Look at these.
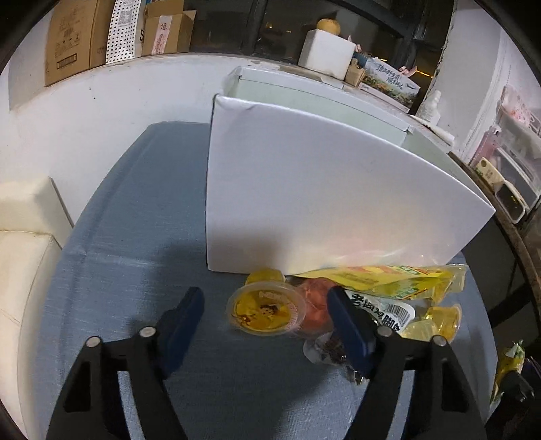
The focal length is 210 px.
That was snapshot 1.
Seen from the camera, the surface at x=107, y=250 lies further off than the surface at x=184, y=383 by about 0.042 metres.
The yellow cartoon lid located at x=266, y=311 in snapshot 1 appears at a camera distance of 0.116 metres.
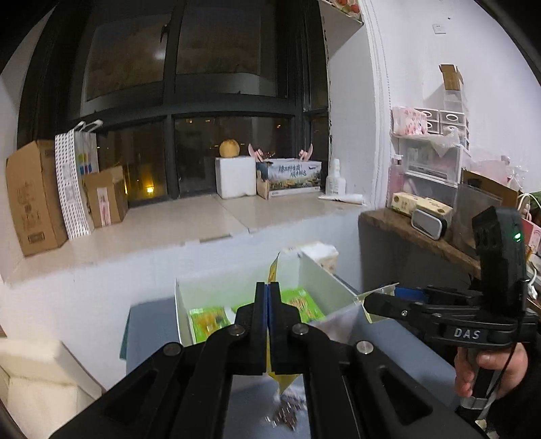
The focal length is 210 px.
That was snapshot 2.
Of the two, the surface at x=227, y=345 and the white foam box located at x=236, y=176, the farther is the white foam box located at x=236, y=176.
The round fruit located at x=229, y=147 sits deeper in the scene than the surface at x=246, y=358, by 0.797 metres.
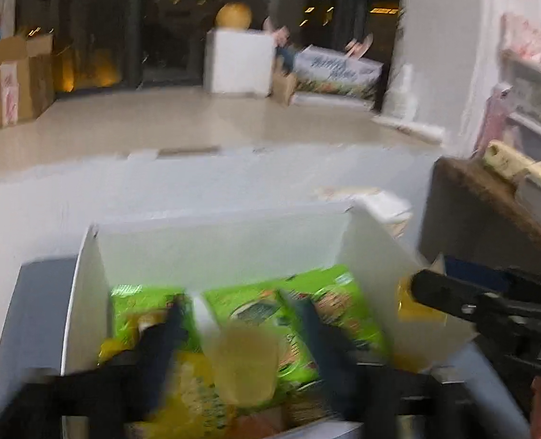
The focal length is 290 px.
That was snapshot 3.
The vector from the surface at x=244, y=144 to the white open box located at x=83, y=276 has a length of 0.293 metres.
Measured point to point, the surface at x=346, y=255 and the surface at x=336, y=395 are 0.285 metres apart.
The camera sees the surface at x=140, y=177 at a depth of 0.361 metres.
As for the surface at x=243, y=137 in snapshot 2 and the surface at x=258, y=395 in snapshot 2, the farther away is the surface at x=243, y=137 in snapshot 2.
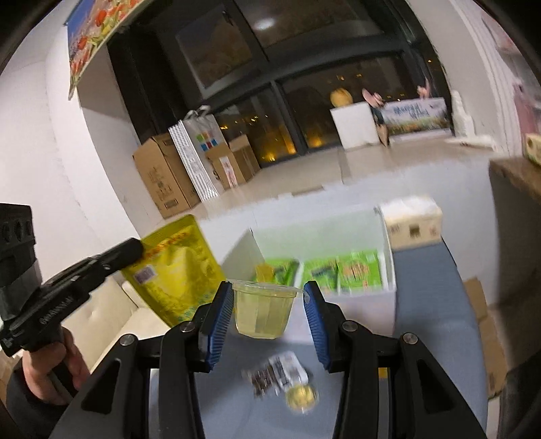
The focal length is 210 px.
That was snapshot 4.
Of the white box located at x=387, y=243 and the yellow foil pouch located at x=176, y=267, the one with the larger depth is the white box.
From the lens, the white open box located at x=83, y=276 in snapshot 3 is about 0.187 metres away.
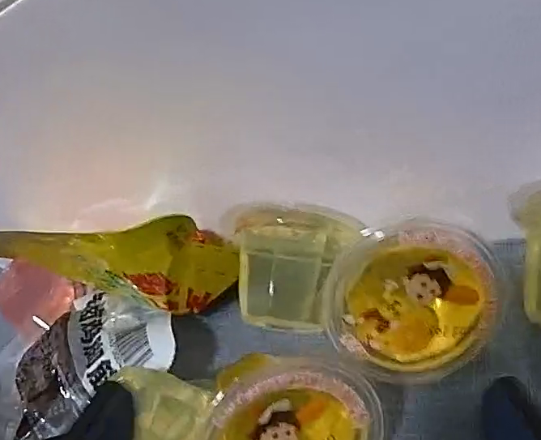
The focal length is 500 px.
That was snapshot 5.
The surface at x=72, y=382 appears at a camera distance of 0.162 metres.
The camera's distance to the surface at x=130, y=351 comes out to 0.155 metres.
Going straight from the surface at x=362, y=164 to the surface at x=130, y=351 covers 0.094 metres.
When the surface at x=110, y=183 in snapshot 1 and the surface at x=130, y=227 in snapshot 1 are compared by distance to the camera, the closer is the surface at x=130, y=227 in snapshot 1.
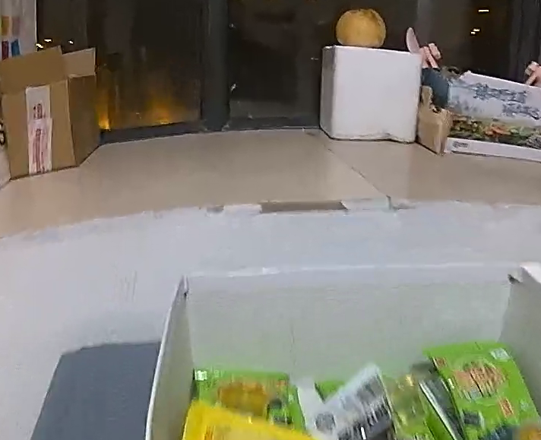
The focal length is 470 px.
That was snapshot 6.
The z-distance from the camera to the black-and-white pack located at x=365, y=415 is 0.286 metres.
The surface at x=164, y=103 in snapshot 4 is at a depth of 1.034 metres.
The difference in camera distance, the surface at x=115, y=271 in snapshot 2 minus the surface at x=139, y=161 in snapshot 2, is -0.394 metres.
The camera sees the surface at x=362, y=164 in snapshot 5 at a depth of 0.141 metres.
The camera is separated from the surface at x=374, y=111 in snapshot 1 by 0.238 metres.
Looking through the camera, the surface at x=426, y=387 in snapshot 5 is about 0.125 metres away.
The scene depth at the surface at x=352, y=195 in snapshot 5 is 0.152 metres.
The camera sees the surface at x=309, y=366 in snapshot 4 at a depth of 0.254 metres.
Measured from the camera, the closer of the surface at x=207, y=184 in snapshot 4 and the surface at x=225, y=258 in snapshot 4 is the surface at x=225, y=258 in snapshot 4.
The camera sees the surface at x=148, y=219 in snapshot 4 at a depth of 0.938 metres.
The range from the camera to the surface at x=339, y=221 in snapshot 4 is 0.378 metres.
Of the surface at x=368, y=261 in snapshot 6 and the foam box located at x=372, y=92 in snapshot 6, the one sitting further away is the foam box located at x=372, y=92 in snapshot 6.
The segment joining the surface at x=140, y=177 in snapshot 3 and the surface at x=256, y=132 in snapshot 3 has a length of 0.207 metres.
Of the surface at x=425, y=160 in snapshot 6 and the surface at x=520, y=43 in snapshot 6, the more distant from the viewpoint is the surface at x=520, y=43 in snapshot 6.
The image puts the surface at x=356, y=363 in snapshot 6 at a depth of 0.377 metres.
